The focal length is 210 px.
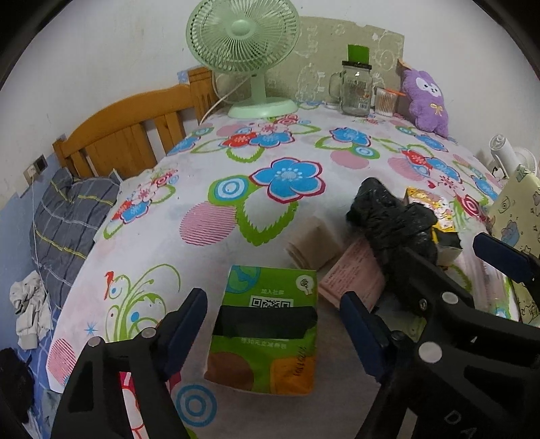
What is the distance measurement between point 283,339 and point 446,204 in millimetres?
193

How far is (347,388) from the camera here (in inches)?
3.49

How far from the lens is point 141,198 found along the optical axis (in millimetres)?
226

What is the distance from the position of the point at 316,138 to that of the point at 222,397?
343mm

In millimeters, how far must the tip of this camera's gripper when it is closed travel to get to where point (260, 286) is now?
19

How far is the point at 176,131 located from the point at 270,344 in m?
0.697

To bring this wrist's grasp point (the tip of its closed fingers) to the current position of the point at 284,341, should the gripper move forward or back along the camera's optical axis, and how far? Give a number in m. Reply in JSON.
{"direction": "back", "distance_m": 0.038}

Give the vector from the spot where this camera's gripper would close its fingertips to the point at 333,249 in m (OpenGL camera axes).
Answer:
(0.042, 0.026, -0.007)

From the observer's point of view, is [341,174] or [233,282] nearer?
[233,282]

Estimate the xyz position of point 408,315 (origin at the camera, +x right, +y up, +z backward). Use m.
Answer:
(0.093, -0.054, -0.113)

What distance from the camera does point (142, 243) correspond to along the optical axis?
0.174 m

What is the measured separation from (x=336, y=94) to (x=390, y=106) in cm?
16.1

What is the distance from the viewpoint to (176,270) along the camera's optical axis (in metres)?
0.151

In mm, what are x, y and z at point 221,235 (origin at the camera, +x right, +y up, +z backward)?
(-43, 0, -174)

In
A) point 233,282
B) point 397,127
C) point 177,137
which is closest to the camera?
point 233,282

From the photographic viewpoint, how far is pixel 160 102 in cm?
48.4

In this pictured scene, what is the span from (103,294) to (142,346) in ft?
0.418

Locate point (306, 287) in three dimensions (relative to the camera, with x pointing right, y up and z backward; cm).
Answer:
(1.9, -2.8, -11.1)

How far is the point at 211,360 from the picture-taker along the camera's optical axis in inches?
3.44

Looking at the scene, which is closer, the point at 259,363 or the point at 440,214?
the point at 259,363

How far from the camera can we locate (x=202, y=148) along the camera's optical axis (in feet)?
1.017

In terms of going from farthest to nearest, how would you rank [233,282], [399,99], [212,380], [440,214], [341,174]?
[399,99]
[341,174]
[440,214]
[233,282]
[212,380]

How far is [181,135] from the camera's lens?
583mm

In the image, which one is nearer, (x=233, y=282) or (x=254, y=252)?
(x=233, y=282)

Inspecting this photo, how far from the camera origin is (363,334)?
77 mm

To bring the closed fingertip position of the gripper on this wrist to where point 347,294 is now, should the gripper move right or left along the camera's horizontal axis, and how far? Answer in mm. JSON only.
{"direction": "right", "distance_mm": 39}

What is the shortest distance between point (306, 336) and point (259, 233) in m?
0.099
